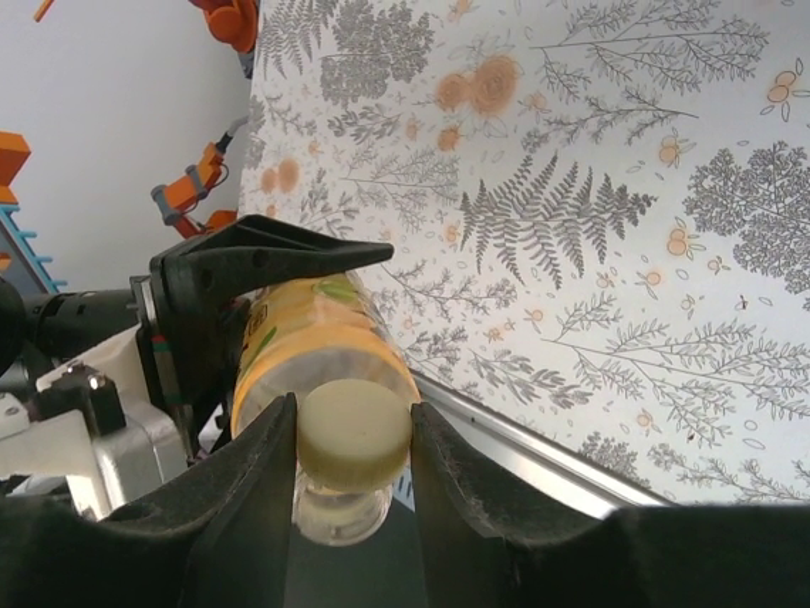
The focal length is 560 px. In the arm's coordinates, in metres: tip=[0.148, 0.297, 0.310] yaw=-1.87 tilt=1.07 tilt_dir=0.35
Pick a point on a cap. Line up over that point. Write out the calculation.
Cap: at (354, 431)
Going straight down, the gripper lands at: (354, 410)
Gap right in the picture ≈ 0.007 m
Gap up in the picture ≈ -0.004 m
Picture right, in the arm's axes = (cos(yaw), sin(yaw)) = (cos(-1.87), sin(-1.87)) = (-0.295, -0.956)
Picture up, in the arm's axes = (-sin(yaw), cos(yaw)) = (0.956, -0.295)
Move = gap right × picture right + gap up × picture up = 0.007 × (-0.295, -0.956) + (-0.004) × (0.956, -0.295) = (-0.006, -0.006) m
Target = tip + move = (0.148, 0.297) + (-0.006, -0.006) = (0.142, 0.291) m
Length of the move = √((-0.006)² + (-0.006)²) = 0.008 m
Lined up before the move (within 0.02 m)? 0.008 < 0.02, so yes
